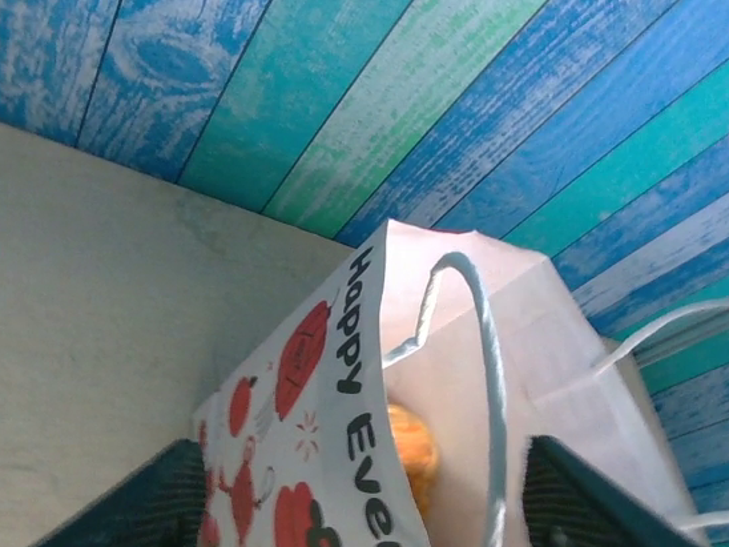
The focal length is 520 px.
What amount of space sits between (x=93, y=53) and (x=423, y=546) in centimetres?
43.9

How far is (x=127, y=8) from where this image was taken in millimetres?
394

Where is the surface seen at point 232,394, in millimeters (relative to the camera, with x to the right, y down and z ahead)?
(-85, 77, 329)

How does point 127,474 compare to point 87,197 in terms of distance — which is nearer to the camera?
point 127,474

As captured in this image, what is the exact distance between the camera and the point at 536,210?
628mm

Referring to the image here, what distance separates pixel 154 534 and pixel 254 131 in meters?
0.462

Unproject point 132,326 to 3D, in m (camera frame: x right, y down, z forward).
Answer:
(-0.184, 0.042, 0.408)

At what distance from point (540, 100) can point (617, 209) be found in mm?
217

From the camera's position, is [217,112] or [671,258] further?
[671,258]

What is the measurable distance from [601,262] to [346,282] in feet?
1.988

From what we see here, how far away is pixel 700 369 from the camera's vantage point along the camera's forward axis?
86.6 cm

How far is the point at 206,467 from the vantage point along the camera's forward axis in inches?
13.27

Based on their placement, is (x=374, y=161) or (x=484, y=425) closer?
(x=484, y=425)

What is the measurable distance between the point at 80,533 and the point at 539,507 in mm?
68

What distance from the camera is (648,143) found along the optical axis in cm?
55.9

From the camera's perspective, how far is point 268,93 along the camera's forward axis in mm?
465

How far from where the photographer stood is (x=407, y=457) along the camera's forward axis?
32.0 centimetres

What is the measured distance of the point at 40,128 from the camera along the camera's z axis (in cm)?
46.3

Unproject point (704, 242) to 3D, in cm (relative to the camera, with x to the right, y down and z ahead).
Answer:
(46.8, -4.2, 71.3)

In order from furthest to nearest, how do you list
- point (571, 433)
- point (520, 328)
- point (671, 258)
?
point (671, 258)
point (520, 328)
point (571, 433)

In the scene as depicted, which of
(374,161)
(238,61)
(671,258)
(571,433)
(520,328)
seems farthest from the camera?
(671,258)

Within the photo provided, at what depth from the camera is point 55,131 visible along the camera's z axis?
467 millimetres
